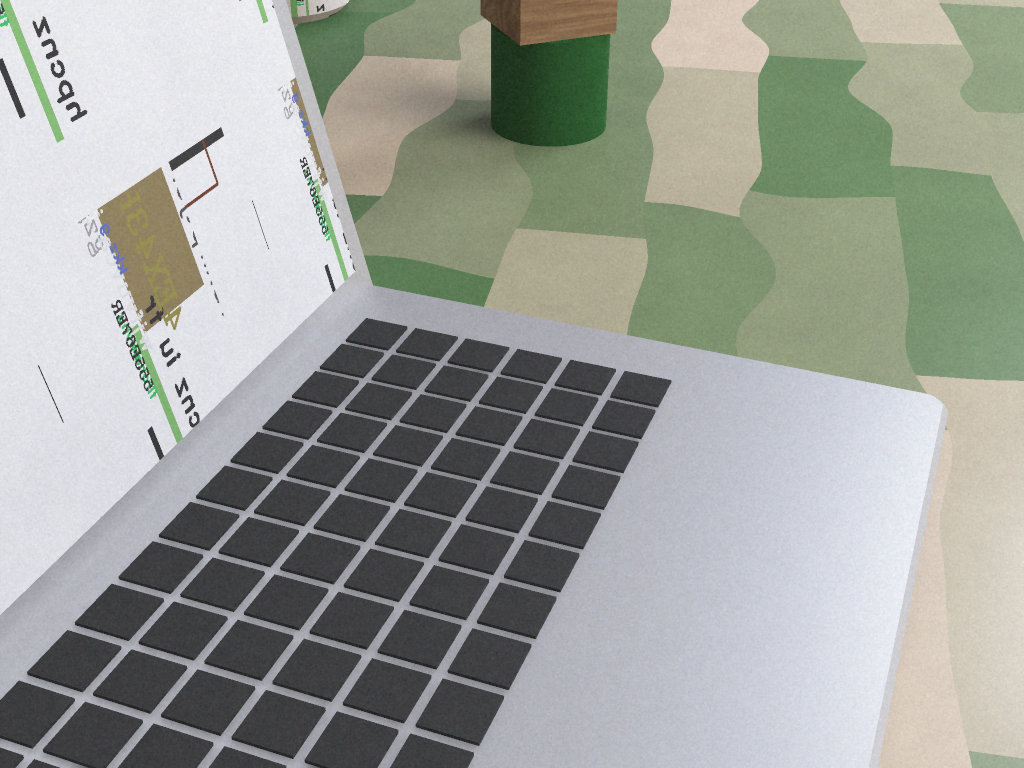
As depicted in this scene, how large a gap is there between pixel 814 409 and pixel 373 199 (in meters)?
0.240

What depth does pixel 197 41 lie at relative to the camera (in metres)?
0.410

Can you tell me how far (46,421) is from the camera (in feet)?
1.151

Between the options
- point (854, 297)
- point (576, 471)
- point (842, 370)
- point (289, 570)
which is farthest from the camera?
point (854, 297)

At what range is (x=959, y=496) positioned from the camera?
414 mm

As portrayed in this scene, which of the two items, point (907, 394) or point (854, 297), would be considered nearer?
point (907, 394)

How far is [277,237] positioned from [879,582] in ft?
0.720

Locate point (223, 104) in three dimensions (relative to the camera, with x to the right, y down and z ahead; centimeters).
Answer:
(-9.0, -8.7, 42.1)

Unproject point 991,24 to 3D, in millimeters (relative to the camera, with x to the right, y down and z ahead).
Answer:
(286, -214, 806)

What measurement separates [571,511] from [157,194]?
15.1 cm

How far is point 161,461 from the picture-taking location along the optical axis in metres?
0.392

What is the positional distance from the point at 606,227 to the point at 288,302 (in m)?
0.169

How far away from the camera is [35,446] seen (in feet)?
1.138

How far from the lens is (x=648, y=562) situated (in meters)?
0.368

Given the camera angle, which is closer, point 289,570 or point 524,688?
point 524,688

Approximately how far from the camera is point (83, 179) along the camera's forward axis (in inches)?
14.36

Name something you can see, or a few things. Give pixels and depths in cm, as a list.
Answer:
- cylinder (549,89): 62.7 cm

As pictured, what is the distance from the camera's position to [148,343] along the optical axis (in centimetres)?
38.7
